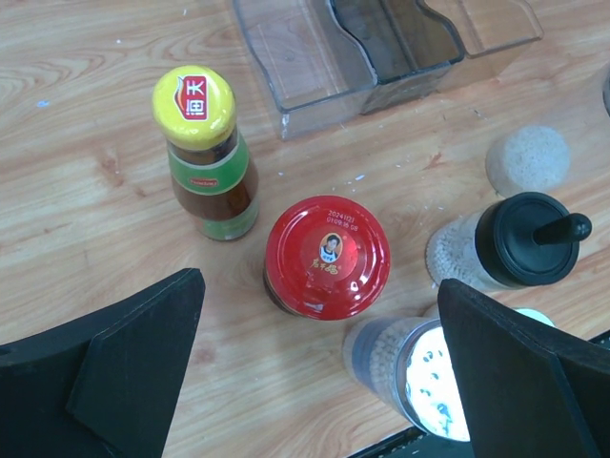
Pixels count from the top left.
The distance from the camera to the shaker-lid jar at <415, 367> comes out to 193 mm.
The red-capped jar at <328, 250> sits 212 mm from the camera.
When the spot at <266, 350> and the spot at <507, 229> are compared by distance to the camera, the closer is the spot at <507, 229>.
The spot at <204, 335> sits 327 mm from the camera.
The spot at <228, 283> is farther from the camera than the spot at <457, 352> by 211 mm.
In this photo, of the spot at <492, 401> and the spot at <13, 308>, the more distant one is the spot at <13, 308>.
